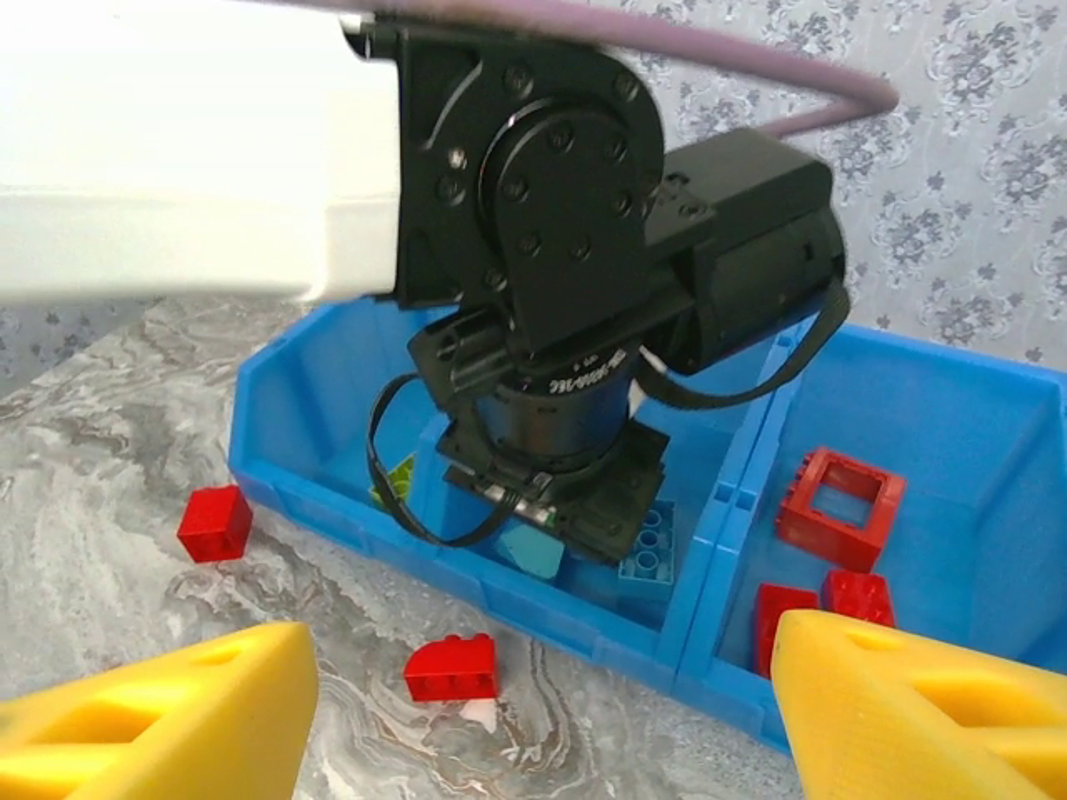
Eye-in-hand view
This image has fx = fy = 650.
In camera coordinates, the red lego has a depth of 34 centimeters.
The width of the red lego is 5 centimeters.
